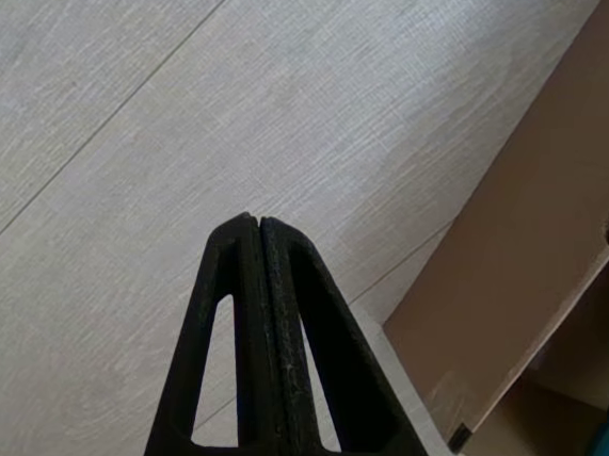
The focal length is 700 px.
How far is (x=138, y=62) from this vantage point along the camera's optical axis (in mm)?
422

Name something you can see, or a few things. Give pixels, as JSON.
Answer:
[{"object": "box", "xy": [582, 185]}]

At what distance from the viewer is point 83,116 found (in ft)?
1.402

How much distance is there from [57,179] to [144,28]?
11.2 cm

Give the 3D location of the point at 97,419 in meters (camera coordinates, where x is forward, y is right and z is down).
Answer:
(0.523, -0.163, 0.150)

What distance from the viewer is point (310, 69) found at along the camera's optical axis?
0.450m

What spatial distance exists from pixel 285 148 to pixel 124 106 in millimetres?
109

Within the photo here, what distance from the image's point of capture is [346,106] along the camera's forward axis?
0.466 m

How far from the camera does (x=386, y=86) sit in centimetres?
46.7

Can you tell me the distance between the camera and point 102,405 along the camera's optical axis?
20.45 inches

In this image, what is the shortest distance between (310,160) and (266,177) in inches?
1.25

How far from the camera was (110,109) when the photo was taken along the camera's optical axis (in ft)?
1.410

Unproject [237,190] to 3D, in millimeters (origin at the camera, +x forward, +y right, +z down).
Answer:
(473, -47, -26)

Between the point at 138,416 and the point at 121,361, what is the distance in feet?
0.173

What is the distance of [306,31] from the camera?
0.439 m
